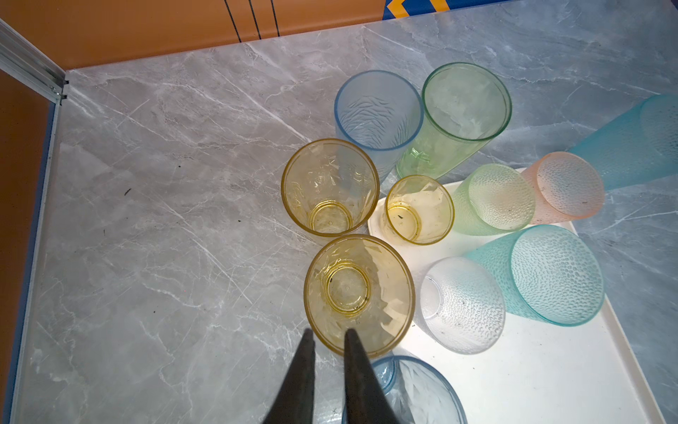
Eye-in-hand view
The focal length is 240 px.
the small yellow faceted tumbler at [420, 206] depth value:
31.6 cm
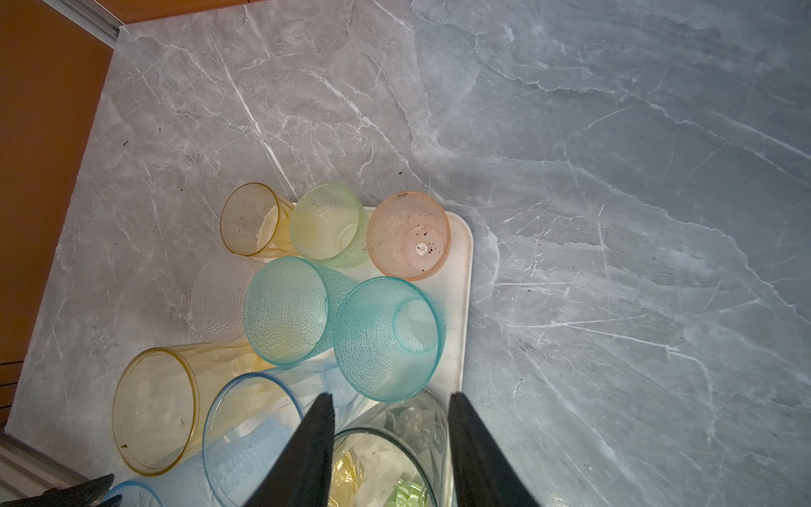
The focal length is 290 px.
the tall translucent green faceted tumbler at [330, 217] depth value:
26.5 cm
